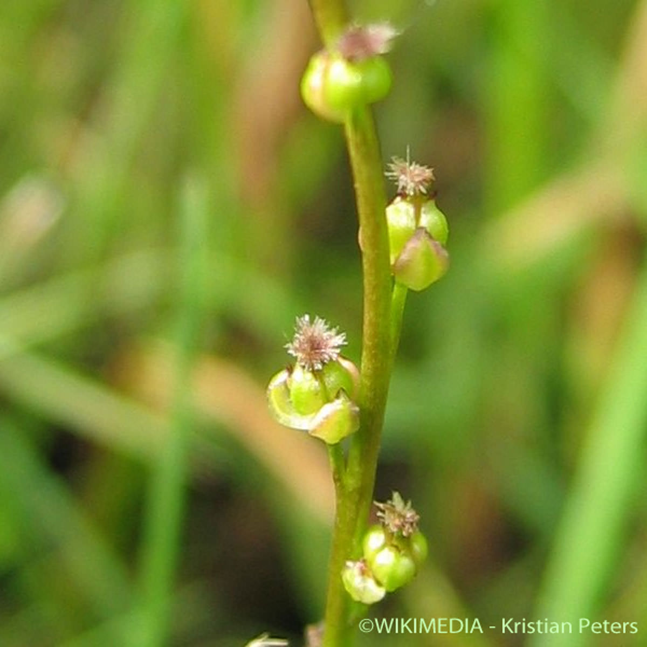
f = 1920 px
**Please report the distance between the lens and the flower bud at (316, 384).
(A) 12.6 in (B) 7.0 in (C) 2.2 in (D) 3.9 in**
(C) 2.2 in

